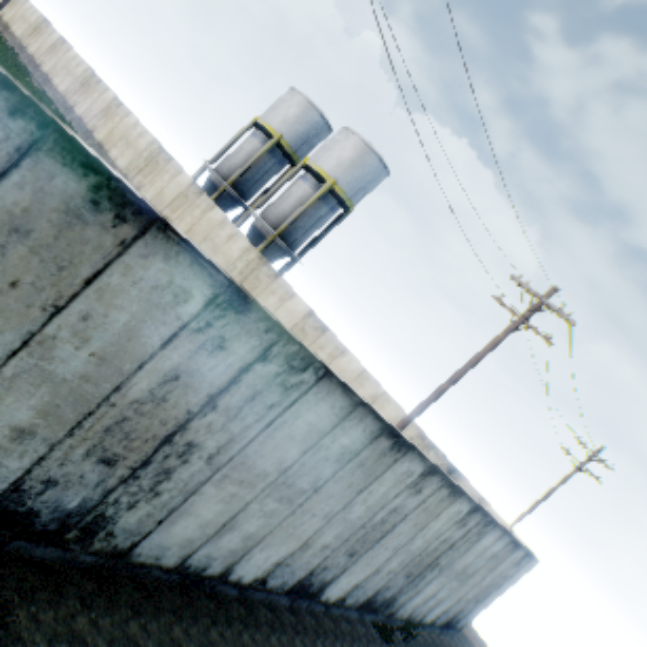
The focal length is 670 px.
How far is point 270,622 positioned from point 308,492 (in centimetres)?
337

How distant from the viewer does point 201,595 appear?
34.6ft

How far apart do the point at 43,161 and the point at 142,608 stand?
6.63 m

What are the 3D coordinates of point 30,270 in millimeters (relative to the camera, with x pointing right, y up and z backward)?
(-2125, 369, -4586)

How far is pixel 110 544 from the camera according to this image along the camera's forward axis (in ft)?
25.8

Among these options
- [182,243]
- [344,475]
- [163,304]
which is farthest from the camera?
[344,475]

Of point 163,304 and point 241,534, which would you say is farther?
point 241,534

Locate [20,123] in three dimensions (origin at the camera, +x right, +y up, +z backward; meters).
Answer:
(-1.87, 1.23, -3.78)

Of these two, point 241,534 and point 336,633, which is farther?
point 336,633

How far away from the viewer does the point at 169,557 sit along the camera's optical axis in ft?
29.4

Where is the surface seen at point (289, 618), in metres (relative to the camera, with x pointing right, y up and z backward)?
(-0.76, -5.19, -13.11)

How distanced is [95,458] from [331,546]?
6.50m

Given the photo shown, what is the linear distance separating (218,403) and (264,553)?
430 centimetres

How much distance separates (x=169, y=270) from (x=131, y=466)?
2610 mm

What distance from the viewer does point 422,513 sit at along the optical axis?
1386 cm

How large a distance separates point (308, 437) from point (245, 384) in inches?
77.1

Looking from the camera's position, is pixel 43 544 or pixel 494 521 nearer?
pixel 43 544

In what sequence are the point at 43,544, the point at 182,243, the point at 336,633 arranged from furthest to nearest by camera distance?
1. the point at 336,633
2. the point at 43,544
3. the point at 182,243

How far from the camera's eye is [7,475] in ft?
19.5

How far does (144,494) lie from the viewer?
7580 millimetres

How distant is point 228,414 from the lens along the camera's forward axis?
7.51 meters

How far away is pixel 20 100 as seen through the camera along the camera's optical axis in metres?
3.68

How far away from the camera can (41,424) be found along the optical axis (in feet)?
18.9
